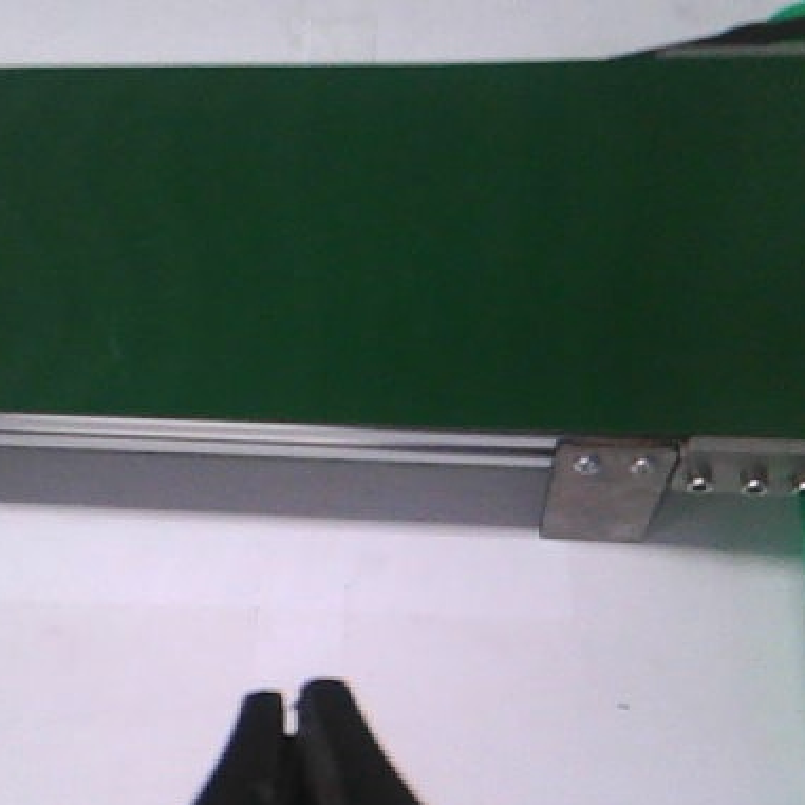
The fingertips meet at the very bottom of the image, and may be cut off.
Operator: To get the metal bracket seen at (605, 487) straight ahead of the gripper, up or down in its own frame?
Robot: down
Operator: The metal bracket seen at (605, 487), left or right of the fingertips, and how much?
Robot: right 9.1 cm
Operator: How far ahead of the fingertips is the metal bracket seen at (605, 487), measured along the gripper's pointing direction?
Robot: 18.4 cm
